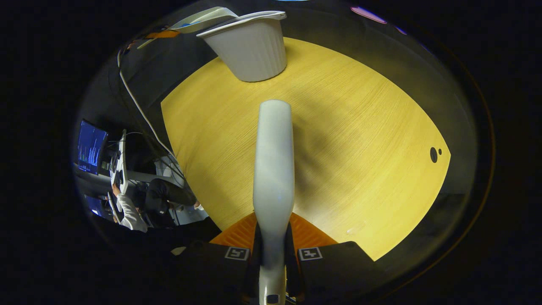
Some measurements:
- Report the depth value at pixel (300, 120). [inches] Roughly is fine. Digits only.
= 10
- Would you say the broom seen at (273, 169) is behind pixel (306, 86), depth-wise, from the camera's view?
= no
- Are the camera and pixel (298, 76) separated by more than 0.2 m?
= yes
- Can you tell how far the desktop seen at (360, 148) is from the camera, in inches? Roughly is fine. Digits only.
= 9
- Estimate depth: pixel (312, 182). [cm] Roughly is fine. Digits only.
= 23
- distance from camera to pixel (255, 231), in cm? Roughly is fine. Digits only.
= 10
